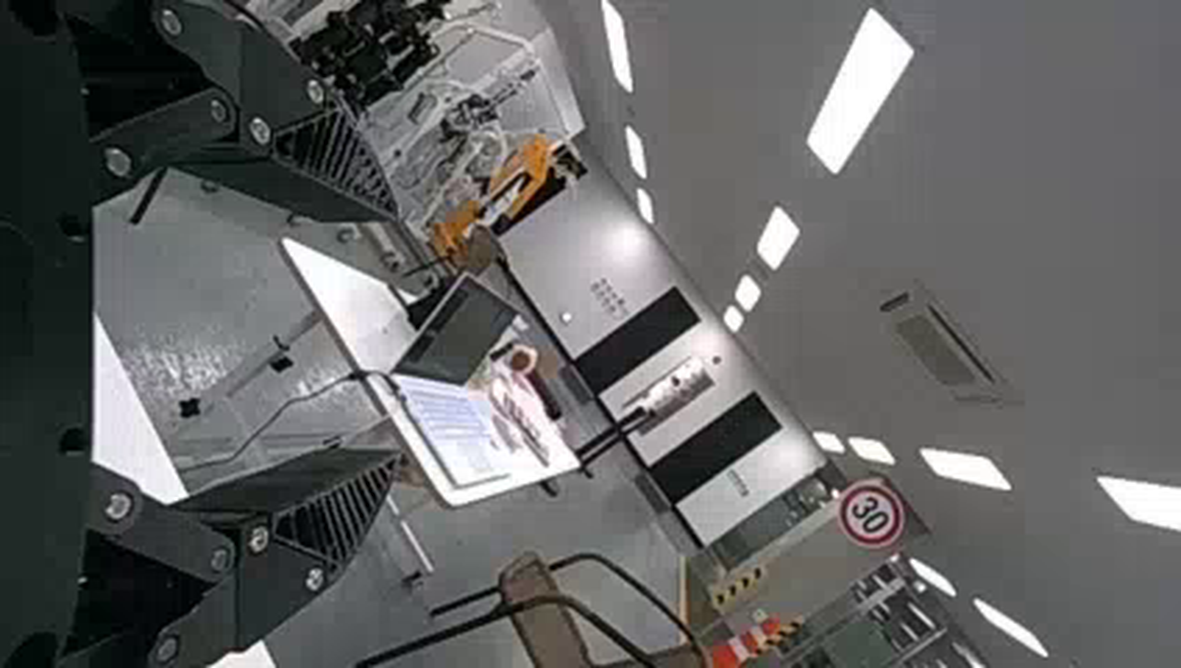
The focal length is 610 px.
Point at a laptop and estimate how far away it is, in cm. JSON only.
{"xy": [449, 410], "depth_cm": 124.4}
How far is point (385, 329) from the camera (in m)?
1.276
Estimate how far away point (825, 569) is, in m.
7.198
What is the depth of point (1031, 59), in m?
2.065
